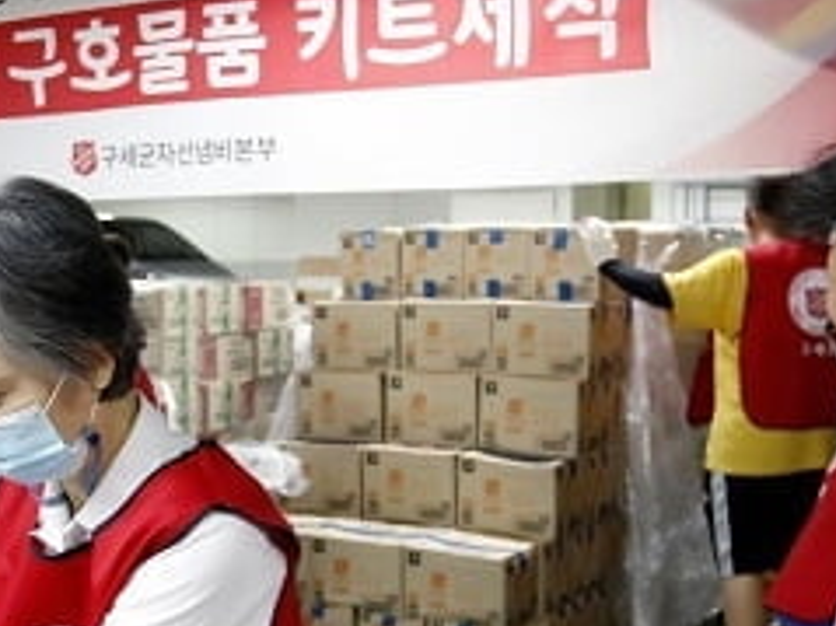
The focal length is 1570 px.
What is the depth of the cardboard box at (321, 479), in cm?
522.3
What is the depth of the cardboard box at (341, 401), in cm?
524.6
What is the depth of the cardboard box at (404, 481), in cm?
503.5
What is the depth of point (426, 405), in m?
5.07
